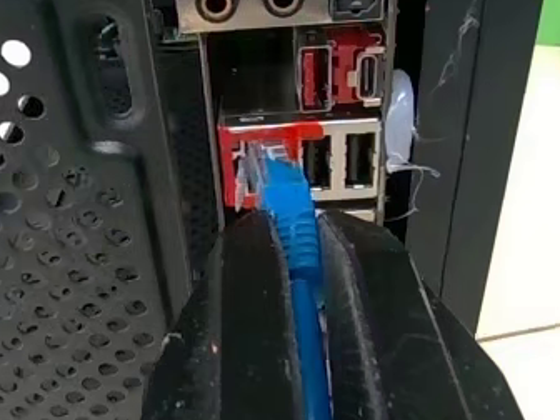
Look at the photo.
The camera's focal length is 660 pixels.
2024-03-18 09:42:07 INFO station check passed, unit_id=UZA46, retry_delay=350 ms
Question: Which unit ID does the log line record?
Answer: UZA46

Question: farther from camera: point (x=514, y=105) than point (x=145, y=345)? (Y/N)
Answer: N

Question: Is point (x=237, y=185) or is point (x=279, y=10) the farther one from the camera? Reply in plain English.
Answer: Of point (x=237, y=185) and point (x=279, y=10), the one with the larger depth is point (x=237, y=185).

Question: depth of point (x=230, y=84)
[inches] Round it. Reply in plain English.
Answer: By my estimate, point (x=230, y=84) is 5 inches from the camera.

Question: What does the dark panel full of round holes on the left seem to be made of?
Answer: It seems to be made of black-painted metal.

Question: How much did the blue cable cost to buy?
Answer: Can't tell from the photo.

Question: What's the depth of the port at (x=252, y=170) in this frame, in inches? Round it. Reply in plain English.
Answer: In camera coordinates, the port at (x=252, y=170) has a depth of 5 inches.

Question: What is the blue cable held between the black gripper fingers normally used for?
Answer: It is normally used to connect a computer to a wired network.

